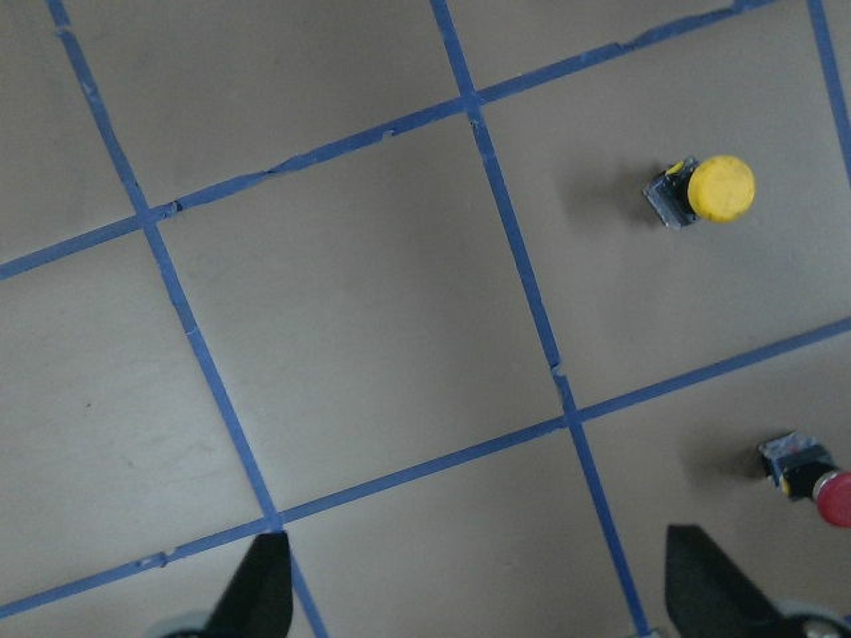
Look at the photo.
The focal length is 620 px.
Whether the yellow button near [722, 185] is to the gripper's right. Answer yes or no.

yes

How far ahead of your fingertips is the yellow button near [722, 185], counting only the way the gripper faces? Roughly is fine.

8 inches

